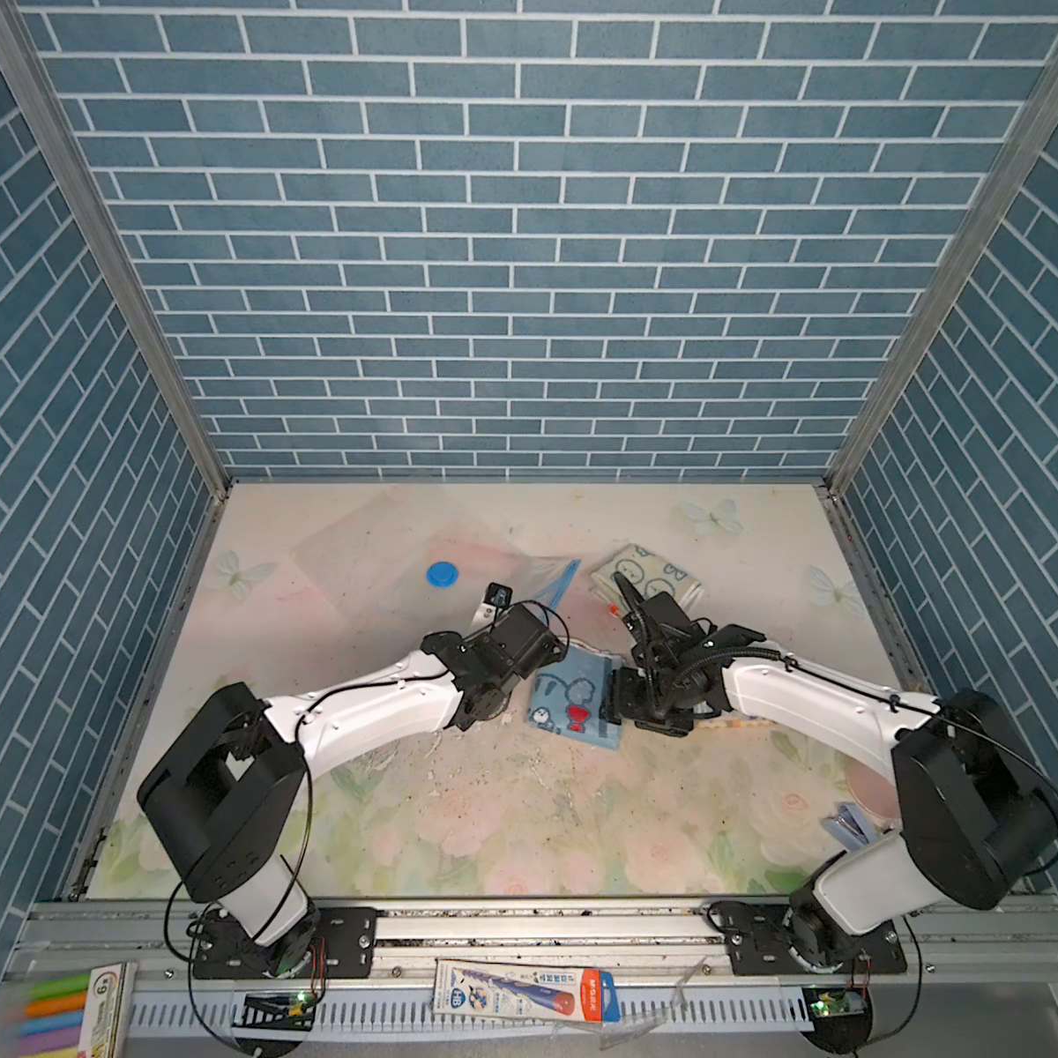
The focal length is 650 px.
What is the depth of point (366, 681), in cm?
54.9
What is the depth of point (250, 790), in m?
0.437
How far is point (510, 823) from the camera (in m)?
0.844
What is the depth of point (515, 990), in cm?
71.1
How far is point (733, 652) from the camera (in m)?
0.637
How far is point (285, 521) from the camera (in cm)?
118.7
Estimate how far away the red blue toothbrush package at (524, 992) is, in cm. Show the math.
True span ~ 20.4 cm
Opposite edges: (433, 985), (616, 998)
Span in pixels = sqrt((616 - 433)**2 + (998 - 985)**2) = 183 px
Distance from the camera = focal length * true span / span in pixels = 650 * 20.4 / 183 = 72.5 cm
